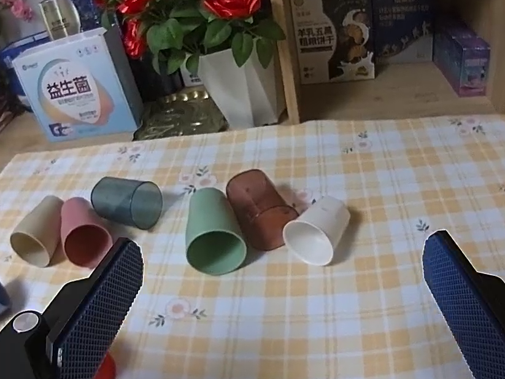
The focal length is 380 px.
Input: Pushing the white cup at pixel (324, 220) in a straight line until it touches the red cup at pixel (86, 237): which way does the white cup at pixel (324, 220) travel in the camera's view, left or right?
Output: left
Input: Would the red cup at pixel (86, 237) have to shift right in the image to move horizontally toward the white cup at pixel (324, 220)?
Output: yes
